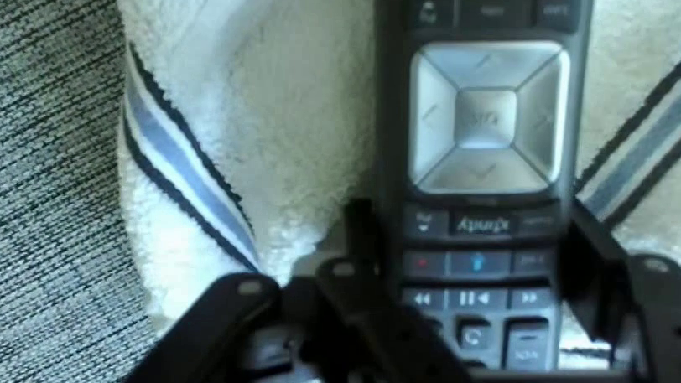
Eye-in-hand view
How far does the striped towel at column 240, row 45 lie from the point of view of this shot? Tell me briefly.
Answer:
Looks like 15.5 cm.
How far does the spot at pixel column 429, row 150 lie from the point of view of this shot? Tell me briefly.
Answer:
Looks like 13.5 cm.
How far does the spot at pixel column 379, row 339 lie from the point of view of this shot? Tell me briefly.
Answer:
Looks like 9.6 cm.
How far does the dark remote at column 488, row 117 lie from the point of view of this shot? Tell me briefly.
Answer:
Looks like 13.2 cm.
How far does the spot at pixel column 279, row 143 lie from the point of view of this shot? Tell me briefly.
Answer:
Looks like 16.2 cm.
How far does the spot at pixel column 146, row 43 lie from the point of view of this shot? Tell me briefly.
Answer:
Looks like 14.9 cm.
For the spot at pixel column 6, row 116 and the spot at pixel column 490, row 217, whose distance to the camera is larger? Tell me briefly.
Answer:
The spot at pixel column 6, row 116.
